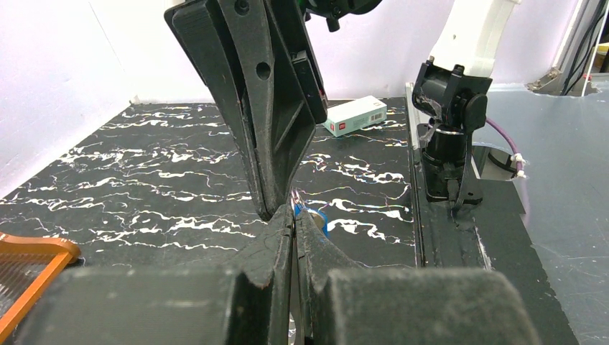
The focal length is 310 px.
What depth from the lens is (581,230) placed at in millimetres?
355

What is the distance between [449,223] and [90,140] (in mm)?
745

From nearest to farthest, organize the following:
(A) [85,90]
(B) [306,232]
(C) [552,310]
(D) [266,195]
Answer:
1. (B) [306,232]
2. (D) [266,195]
3. (C) [552,310]
4. (A) [85,90]

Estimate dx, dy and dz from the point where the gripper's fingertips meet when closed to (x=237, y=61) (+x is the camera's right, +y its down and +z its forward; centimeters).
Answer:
(-3.2, -8.1, 2.3)

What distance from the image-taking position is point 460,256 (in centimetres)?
34.9

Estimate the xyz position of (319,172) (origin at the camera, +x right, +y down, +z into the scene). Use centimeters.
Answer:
(3.4, -0.4, 50.1)

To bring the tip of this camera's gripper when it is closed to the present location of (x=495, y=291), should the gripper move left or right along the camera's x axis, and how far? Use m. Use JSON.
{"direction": "right", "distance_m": 0.023}

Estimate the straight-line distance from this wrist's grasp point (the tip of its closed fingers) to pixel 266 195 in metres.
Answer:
0.03

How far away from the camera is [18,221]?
496mm

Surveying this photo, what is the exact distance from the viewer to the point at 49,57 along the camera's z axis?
0.65 metres

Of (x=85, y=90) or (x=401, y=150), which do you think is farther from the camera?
(x=85, y=90)

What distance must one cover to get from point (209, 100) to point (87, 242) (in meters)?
0.46

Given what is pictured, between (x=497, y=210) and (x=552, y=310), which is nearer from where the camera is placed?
(x=552, y=310)

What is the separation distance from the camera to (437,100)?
1.318 ft

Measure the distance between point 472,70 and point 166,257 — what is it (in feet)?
1.47

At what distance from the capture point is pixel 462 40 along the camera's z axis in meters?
0.37

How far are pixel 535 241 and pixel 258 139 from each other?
35.5 cm

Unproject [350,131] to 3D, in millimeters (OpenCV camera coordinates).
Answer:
(98, -83, 584)

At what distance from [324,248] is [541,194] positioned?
1.451 ft

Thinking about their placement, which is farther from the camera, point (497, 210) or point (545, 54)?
point (545, 54)

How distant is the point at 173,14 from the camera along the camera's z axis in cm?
16.6

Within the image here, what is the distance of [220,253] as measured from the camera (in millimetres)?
394

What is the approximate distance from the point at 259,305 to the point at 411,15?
0.71 metres

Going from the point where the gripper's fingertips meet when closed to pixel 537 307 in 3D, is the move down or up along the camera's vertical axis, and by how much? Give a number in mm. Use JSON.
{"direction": "down", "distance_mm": 108}

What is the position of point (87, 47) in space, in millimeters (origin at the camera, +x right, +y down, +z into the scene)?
(-503, -306, 732)

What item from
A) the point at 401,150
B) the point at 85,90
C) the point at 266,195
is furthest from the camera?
the point at 85,90

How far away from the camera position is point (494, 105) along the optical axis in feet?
1.99
